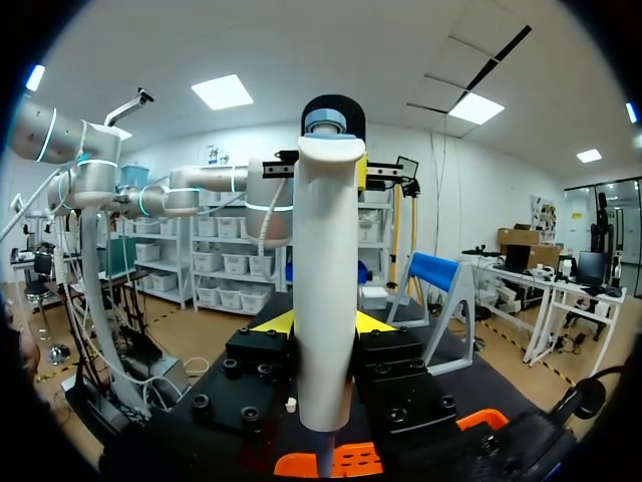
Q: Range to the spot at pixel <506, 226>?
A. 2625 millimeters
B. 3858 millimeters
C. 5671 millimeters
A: A.
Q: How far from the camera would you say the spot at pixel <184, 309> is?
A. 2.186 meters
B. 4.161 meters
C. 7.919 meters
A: A.
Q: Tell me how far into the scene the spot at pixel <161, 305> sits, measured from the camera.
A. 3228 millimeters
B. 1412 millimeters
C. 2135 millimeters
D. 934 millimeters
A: C.
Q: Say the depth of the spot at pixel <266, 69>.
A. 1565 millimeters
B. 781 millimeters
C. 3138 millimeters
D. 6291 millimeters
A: A.
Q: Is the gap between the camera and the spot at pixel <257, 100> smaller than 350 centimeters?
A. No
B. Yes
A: B.
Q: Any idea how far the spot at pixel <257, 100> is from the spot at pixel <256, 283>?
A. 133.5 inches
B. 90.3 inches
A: B.
